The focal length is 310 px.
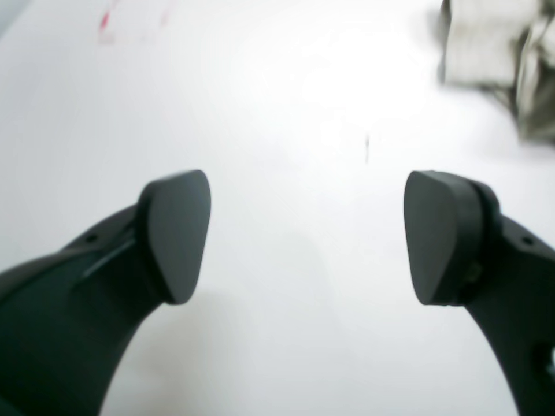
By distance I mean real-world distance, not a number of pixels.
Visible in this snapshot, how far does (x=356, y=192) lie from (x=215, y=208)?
0.10 metres

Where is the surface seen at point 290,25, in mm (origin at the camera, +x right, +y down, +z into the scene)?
(15, -199, 344)

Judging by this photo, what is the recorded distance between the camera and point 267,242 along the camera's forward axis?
21.2 cm

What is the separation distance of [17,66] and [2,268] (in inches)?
10.85

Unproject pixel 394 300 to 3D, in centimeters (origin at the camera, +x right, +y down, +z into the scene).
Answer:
(6.8, 5.4, 17.6)

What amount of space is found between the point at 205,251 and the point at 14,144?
0.756 ft

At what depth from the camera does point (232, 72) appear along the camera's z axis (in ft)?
1.03

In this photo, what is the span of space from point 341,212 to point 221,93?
17.0 centimetres

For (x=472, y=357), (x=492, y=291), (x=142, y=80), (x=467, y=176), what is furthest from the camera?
(x=142, y=80)

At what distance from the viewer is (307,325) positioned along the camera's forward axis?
0.590 ft

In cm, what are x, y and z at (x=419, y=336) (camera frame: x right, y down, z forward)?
(7.8, 7.1, 16.3)

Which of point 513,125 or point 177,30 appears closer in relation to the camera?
point 513,125

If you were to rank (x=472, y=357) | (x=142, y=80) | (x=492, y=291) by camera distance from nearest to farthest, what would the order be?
1. (x=492, y=291)
2. (x=472, y=357)
3. (x=142, y=80)

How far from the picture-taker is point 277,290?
0.19m

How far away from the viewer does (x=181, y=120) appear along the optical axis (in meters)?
0.29

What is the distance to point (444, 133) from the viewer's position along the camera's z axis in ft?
0.75

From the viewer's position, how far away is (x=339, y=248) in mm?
199

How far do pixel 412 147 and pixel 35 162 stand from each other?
31.5 cm

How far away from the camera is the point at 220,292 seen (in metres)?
0.20

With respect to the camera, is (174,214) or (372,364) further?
(372,364)

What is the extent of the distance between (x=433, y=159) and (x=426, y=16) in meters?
0.19

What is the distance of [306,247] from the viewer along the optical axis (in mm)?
204
